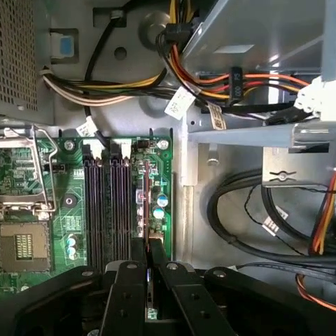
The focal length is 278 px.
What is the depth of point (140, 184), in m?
0.213
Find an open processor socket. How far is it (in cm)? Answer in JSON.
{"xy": [22, 245], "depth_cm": 22.1}
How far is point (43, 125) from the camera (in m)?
0.216
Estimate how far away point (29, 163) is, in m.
0.214
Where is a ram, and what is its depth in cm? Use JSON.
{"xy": [145, 203], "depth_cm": 21.0}
